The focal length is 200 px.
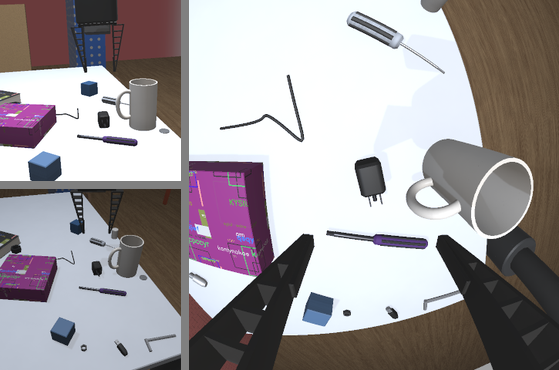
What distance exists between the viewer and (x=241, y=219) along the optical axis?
0.185 metres

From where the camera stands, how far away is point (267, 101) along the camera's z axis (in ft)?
0.639

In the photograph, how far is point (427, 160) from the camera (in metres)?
0.222

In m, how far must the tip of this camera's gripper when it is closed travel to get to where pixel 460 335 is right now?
2.369

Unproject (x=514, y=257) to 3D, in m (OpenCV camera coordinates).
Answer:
(0.258, 0.130, 0.285)

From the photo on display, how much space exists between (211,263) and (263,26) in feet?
1.078

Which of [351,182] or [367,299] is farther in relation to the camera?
[367,299]

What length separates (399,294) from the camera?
307 mm

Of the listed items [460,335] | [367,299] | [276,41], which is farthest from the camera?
[460,335]

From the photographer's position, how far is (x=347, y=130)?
0.216m

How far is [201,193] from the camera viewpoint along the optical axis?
17.1cm

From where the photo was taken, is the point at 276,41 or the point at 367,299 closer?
the point at 276,41

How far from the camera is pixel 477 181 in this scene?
0.422 ft

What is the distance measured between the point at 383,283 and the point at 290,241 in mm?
160

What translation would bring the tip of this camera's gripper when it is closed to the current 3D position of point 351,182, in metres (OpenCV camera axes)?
(-0.029, -0.032, 0.137)

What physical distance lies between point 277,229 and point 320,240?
63 mm

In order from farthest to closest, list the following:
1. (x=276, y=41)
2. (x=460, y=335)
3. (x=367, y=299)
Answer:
1. (x=460, y=335)
2. (x=367, y=299)
3. (x=276, y=41)

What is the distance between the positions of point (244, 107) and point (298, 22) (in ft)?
0.402

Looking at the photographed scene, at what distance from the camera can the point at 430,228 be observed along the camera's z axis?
268 millimetres

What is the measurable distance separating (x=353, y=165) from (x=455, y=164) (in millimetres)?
117

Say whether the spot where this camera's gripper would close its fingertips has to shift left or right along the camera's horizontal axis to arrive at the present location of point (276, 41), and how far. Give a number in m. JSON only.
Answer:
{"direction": "left", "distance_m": 0.112}

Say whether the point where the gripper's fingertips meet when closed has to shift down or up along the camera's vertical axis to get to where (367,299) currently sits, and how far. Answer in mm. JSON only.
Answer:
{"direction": "down", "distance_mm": 167}

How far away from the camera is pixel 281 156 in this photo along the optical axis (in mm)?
217

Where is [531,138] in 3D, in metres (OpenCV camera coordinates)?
(0.992, -0.286, 0.959)

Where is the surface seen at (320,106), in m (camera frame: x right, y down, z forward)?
(-0.058, -0.087, 0.204)

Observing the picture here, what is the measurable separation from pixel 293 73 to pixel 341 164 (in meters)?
0.120
